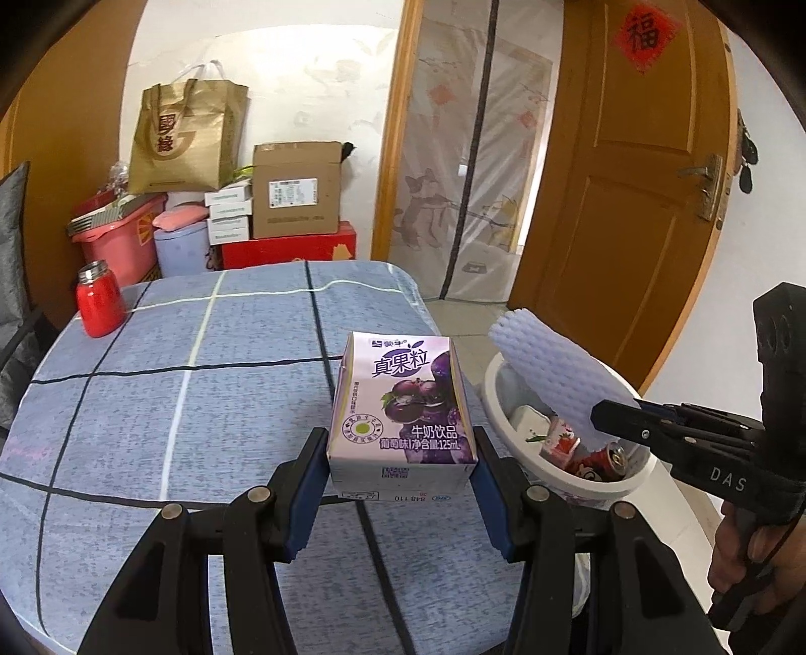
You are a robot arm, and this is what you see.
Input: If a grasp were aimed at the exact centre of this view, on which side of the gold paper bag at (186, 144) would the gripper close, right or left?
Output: Right.
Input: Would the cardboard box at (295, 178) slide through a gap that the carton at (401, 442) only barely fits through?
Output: No.
